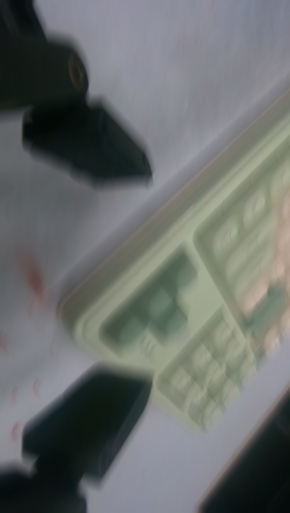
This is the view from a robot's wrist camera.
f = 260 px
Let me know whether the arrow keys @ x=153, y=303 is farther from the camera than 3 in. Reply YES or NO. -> YES
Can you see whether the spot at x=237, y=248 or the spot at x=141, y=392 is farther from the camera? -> the spot at x=237, y=248
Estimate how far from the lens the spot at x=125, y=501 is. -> roughly 9.3 in
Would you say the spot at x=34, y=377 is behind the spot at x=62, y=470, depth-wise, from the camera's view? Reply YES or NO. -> YES
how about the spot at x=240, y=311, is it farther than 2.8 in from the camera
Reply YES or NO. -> YES
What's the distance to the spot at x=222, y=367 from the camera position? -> roughly 6.6 in
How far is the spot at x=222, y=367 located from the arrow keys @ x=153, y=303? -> roughly 3.2 in
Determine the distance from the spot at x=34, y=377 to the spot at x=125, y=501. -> roughly 7.5 in
